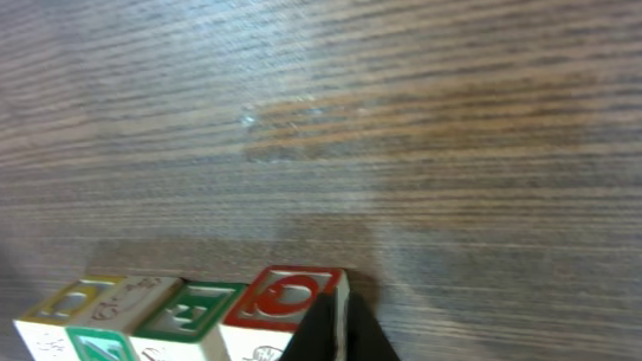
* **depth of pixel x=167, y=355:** 124 millimetres.
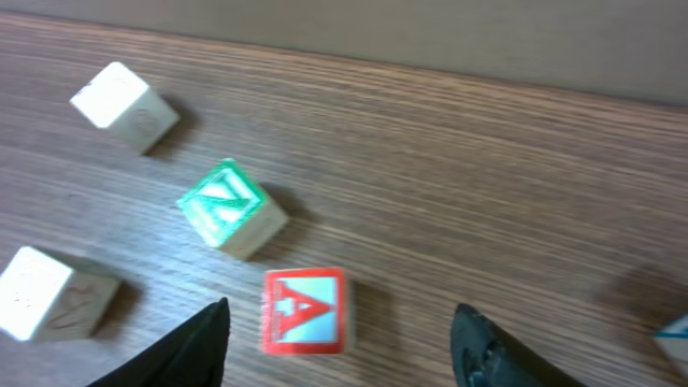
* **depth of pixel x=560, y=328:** 139 millimetres.
